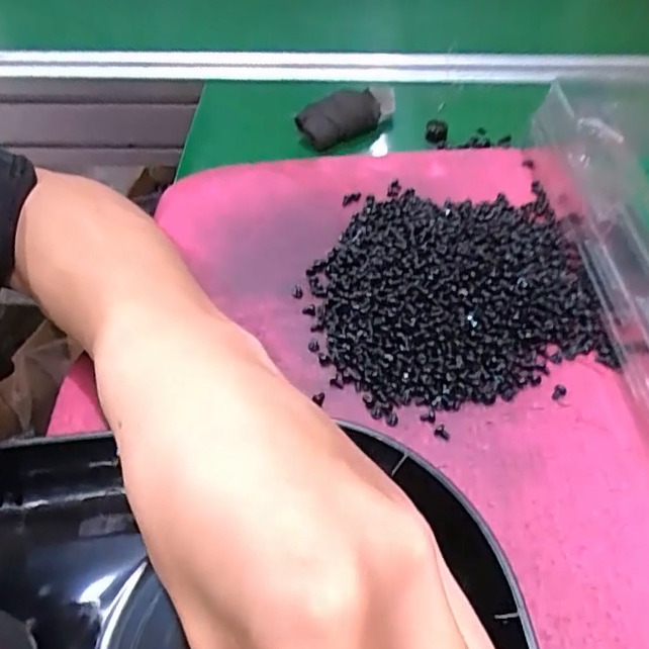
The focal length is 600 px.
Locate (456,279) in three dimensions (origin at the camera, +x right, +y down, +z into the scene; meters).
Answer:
(0.061, -0.021, 0.275)

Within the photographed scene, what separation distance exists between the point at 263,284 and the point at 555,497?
16.4cm

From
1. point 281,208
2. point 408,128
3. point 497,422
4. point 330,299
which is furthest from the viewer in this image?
point 408,128

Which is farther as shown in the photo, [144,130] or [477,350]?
[144,130]

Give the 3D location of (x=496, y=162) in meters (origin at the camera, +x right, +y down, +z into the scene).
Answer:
(0.107, -0.100, 0.369)

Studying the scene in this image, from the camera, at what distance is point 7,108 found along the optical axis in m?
0.511

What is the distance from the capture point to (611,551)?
0.705ft

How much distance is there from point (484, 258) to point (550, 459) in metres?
0.095

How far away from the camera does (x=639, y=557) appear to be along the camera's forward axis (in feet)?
0.705

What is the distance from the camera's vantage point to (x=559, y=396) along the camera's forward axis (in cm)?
25.7

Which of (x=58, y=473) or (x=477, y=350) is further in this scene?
(x=477, y=350)

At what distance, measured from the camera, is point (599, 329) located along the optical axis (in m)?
0.280

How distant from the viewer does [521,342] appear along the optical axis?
0.884 ft

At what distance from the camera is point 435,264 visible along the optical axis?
27.8 centimetres

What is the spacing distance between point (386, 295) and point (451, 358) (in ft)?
0.137

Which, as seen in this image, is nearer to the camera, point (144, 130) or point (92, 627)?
point (92, 627)

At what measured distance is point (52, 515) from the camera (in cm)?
21.7

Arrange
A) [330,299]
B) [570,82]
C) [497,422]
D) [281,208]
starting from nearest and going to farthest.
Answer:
[497,422] < [330,299] < [281,208] < [570,82]

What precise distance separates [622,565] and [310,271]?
183 mm

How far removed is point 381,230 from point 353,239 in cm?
1.5

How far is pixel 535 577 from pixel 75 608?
6.25 inches

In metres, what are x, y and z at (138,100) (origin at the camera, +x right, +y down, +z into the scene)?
(-0.148, -0.179, 0.476)

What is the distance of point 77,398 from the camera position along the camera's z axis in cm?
27.2
